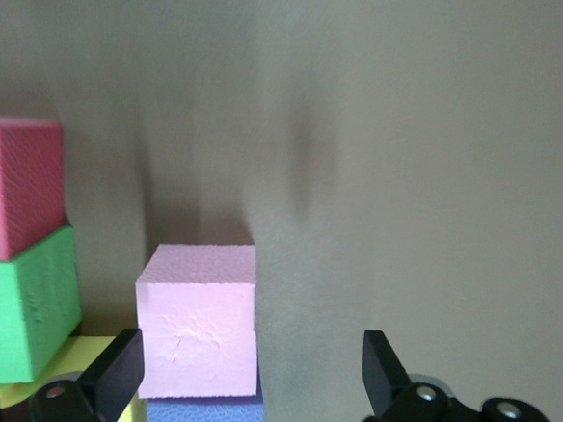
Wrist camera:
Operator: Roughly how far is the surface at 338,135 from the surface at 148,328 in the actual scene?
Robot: About 5.8 inches.
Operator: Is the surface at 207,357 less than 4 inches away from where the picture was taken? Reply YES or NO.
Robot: NO.
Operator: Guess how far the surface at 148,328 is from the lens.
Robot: About 6.7 inches.
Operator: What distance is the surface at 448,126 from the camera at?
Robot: About 9.1 inches.
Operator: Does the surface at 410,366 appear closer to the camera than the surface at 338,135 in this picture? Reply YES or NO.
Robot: NO.
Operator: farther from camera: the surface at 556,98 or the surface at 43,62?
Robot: The surface at 556,98.
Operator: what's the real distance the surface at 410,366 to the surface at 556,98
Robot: About 7.9 inches.
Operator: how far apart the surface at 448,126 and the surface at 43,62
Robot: About 9.3 inches.
